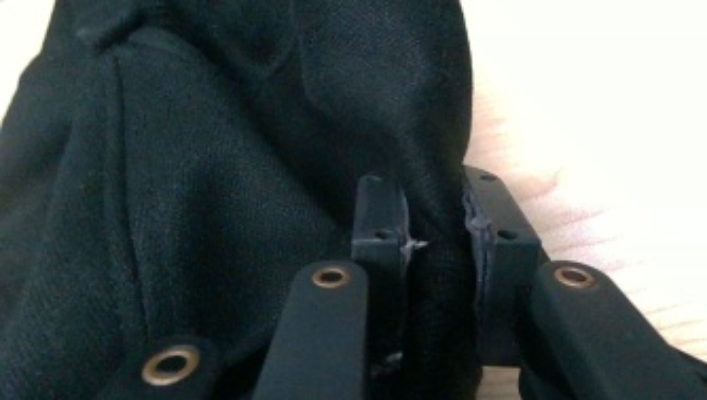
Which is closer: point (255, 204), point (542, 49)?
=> point (255, 204)
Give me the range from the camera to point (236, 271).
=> 137 millimetres
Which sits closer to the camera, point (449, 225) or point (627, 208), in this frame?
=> point (449, 225)
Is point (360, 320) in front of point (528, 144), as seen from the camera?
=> yep
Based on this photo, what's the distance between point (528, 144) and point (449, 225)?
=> 115 millimetres
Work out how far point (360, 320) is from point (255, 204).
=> 93 millimetres
